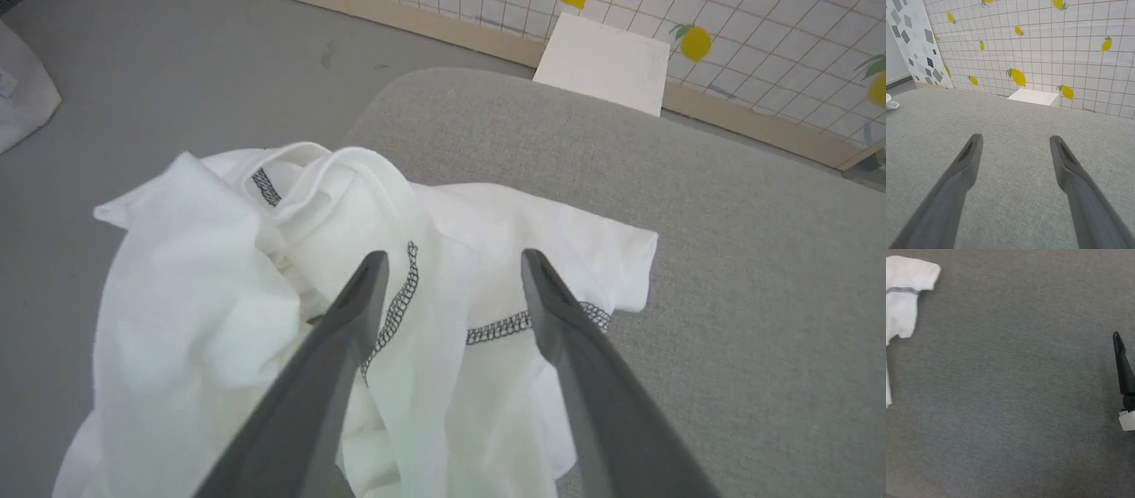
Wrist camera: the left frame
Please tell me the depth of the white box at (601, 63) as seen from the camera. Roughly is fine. From where the picture was taken, the white box at (601, 63) is about 65 centimeters away.
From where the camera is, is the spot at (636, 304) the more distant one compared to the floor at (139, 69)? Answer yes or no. no
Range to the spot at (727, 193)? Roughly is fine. Measured from the camera, the spot at (727, 193) is 25 centimeters away.
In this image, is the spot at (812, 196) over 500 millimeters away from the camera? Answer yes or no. no
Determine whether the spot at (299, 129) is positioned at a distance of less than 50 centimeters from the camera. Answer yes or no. no
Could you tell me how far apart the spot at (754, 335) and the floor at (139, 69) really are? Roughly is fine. The distance separating the spot at (754, 335) and the floor at (139, 69) is roughly 137 centimeters.
